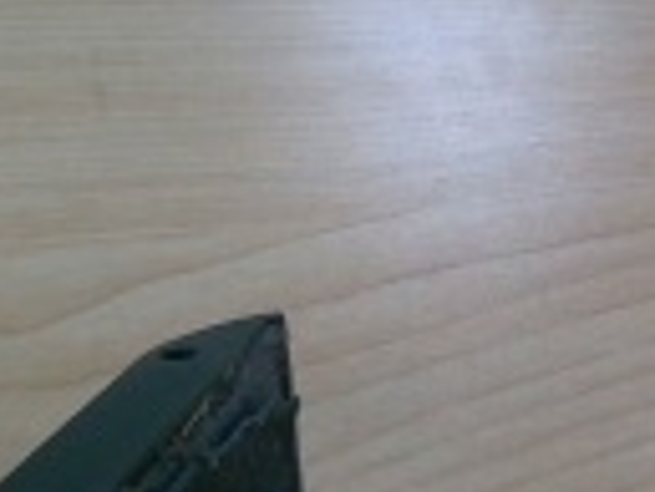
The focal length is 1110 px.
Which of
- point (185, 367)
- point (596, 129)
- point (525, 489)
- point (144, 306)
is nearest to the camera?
point (185, 367)

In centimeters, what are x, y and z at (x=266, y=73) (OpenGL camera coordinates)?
(-0.9, 2.9, -20.3)

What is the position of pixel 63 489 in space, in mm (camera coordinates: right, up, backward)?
(-16, -15, -73)

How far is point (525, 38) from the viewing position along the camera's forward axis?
0.214 meters

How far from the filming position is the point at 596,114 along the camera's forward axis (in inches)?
7.76

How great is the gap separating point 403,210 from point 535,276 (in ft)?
0.079

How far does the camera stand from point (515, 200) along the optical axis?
0.591 ft

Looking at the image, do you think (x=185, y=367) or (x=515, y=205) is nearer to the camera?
(x=185, y=367)

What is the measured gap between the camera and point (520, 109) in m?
0.198

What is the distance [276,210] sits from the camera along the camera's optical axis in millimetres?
178

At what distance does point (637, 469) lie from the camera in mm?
141

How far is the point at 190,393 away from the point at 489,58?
0.453 ft

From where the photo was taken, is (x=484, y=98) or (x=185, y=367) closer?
(x=185, y=367)

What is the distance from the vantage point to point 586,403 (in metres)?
0.150

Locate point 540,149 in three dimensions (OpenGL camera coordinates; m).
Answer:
(0.037, 0.017, -0.190)

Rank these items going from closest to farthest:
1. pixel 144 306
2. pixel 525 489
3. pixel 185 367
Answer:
pixel 185 367
pixel 525 489
pixel 144 306

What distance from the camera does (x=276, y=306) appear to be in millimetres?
163

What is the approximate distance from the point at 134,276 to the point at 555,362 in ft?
0.199

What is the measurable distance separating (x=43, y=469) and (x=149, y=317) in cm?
8.6

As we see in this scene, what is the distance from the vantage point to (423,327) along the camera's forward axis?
0.160 metres

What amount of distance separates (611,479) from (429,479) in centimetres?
2.4

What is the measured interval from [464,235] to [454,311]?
17 millimetres
